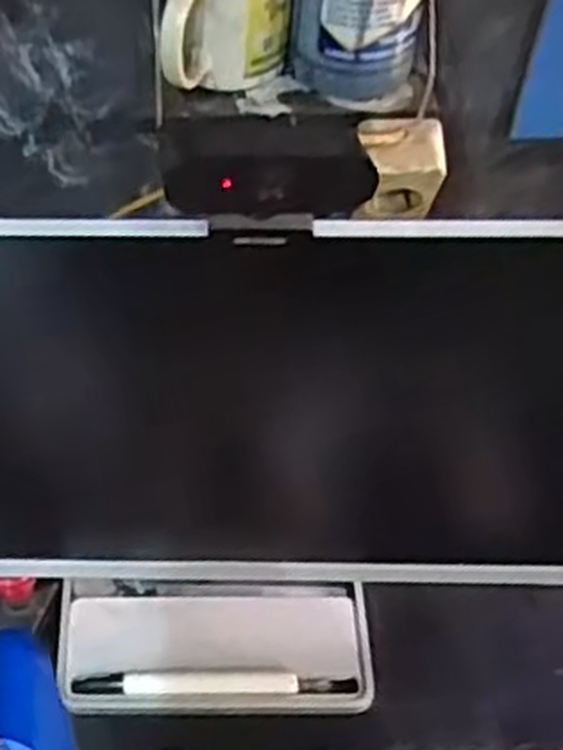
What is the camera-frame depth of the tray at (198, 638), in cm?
73.2
